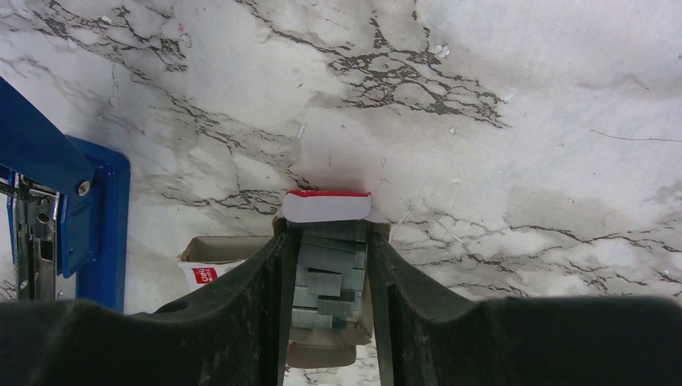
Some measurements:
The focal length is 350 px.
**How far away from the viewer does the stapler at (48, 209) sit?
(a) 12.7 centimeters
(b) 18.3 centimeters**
a

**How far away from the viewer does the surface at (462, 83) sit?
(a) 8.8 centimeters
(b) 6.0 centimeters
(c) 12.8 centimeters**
c

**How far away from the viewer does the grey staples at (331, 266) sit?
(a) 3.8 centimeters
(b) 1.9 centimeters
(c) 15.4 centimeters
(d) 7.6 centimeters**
c

